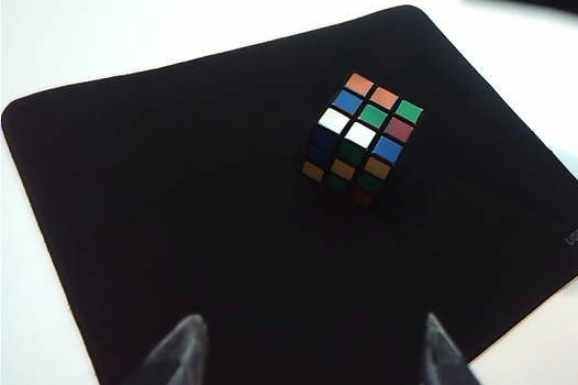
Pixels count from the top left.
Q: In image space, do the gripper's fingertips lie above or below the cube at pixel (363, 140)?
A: below
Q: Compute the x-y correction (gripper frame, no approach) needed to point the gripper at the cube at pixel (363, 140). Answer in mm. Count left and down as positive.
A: [-9, 73]
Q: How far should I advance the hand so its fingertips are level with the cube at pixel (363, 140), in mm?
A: 208
